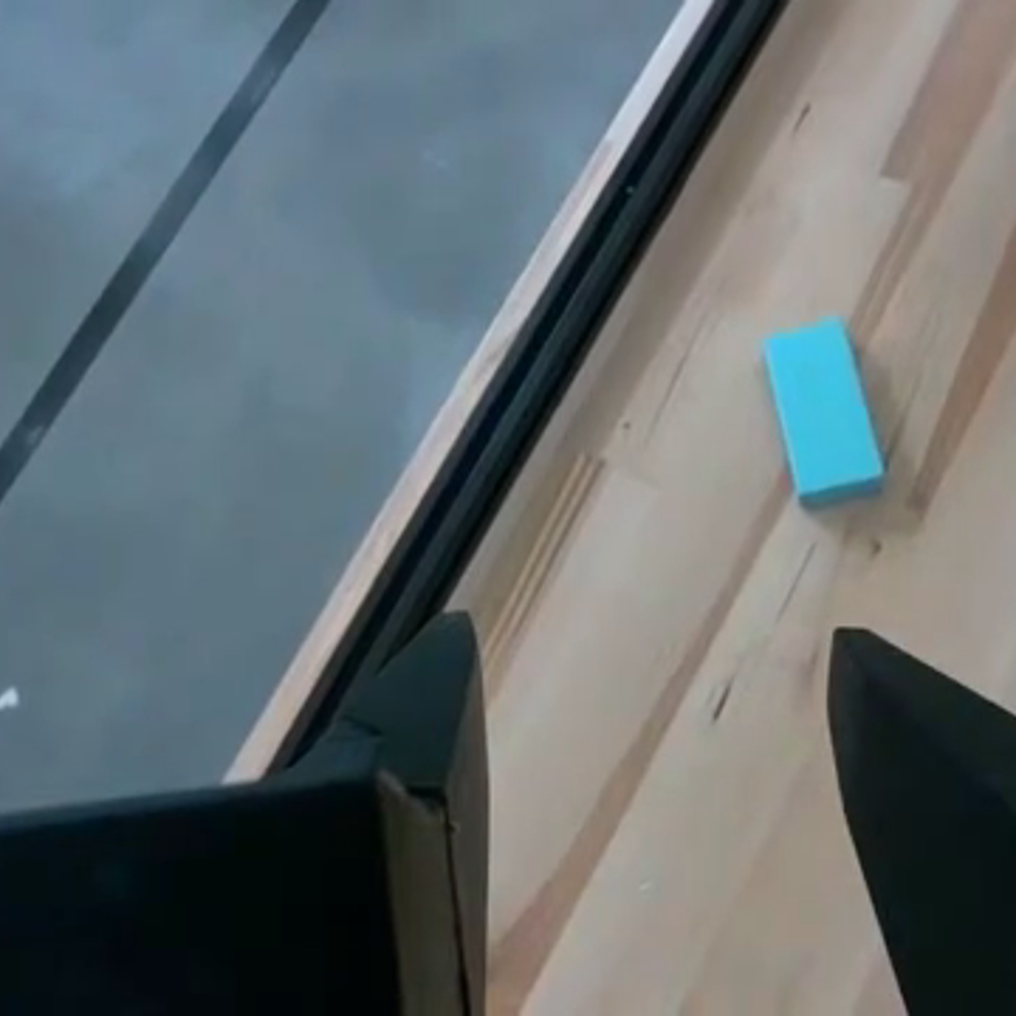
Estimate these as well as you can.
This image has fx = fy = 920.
- the light blue block @ [822, 413] measured width (cm): 3
